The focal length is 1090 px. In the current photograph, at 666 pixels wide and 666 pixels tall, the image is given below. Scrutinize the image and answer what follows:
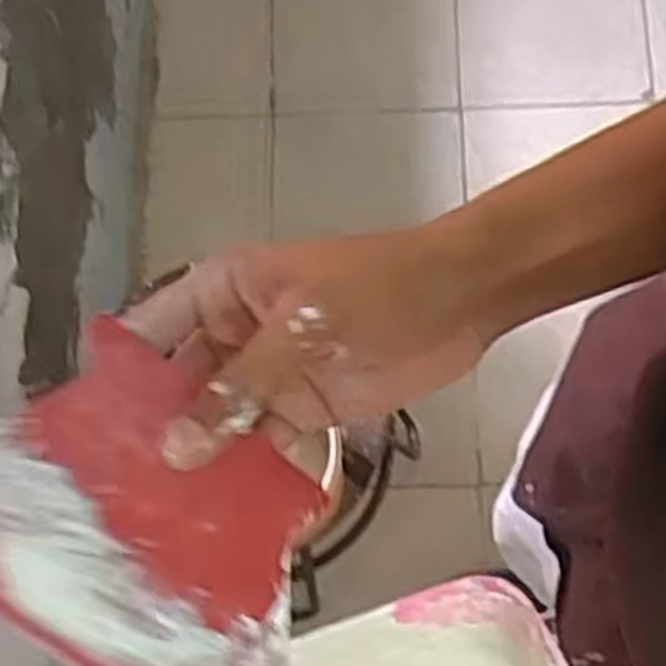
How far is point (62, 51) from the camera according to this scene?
151.4cm

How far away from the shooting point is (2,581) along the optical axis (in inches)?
12.13

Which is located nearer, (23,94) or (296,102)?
(23,94)

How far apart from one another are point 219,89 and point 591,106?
0.602 meters

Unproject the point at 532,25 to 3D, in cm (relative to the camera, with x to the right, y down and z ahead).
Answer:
(32.3, -50.0, 177.0)

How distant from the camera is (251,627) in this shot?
35.1 centimetres

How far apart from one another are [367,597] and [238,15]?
3.142 ft

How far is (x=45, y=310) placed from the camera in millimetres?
1270

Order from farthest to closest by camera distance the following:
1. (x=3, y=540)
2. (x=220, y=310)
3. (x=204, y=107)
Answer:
(x=204, y=107), (x=220, y=310), (x=3, y=540)

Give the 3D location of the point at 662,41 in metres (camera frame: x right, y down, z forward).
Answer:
(0.535, -0.474, 1.773)

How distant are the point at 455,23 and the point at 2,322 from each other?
956 millimetres

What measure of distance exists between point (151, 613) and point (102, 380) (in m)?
0.077

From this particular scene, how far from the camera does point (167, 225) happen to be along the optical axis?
181.5 centimetres

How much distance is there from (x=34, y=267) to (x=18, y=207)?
0.104m

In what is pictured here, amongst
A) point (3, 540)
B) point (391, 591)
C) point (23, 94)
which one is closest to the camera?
point (3, 540)

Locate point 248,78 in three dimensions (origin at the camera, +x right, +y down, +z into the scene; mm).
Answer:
(-139, -416, 1778)

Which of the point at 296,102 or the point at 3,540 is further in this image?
the point at 296,102

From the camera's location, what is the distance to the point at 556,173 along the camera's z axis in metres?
0.421

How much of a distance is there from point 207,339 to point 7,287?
31.27 inches

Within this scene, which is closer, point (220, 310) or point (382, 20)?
point (220, 310)

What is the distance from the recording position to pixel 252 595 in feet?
1.172

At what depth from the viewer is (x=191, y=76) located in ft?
5.653

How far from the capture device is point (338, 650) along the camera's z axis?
0.421 metres
